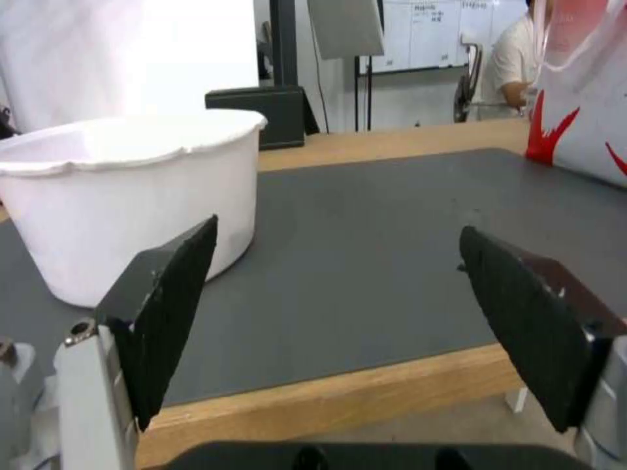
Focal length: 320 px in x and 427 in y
Taking depth into account, what's the distance between the point at (16, 296) and the point at (29, 221)?
a: 0.25 m
b: 0.07 m
c: 0.04 m
d: 0.14 m
b
Report the point-to-point distance between the point at (216, 76) and the point at (539, 176).
a: 0.67 m
b: 0.94 m
a
If I'm looking through this camera, how far away is the point at (329, 361)?
a: 0.46 m
b: 0.13 m
c: 0.20 m
d: 0.30 m
c
